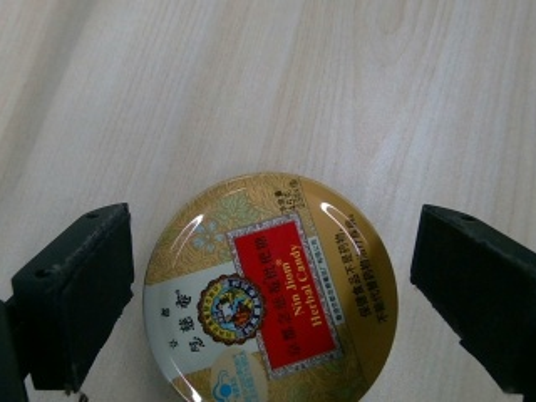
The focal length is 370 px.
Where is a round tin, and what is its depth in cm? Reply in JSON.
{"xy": [268, 297], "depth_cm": 9.9}
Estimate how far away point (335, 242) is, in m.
0.102
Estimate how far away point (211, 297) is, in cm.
9.8
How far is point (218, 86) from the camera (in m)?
0.135
